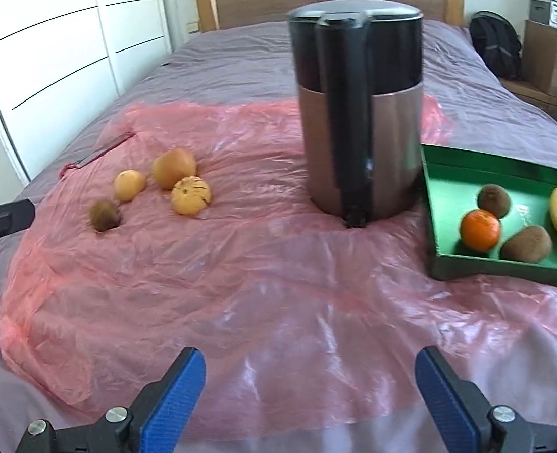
**How far away does point x=188, y=367 sit from the point where this was shot? No need to be exact.**
Looks like 10 centimeters.

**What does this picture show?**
It shows a bed partly covered by a thin pink plastic sheet, with several fruits, a large black and metallic container with a handle, and a green tray holding more fruit-like items on it.

**distance point x=284, y=286 and point x=238, y=216
No need to be exact.**
Straight line: 13 centimeters.

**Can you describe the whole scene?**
Two gripper fingers with blue inner faces reach in from the bottom of the view over a bed with a greyish cover and a crinkled pink plastic sheet. Several round fruits lie on the left, a tall black and metallic container with a handle stands near the middle, and a green tray with an orange item and brown items sits on the right. White cabinet fronts and a black backpack can be seen in the background.

**How far apart, point to point, are the kiwi at x=105, y=214 and point x=284, y=165? No need to be exact.**
About 27 centimeters.

**Find which of point x=534, y=352 and the kiwi at x=105, y=214 lies farther from the camera.**
The kiwi at x=105, y=214, I'd say.

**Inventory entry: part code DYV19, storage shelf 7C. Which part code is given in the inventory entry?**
The part code is DYV19.

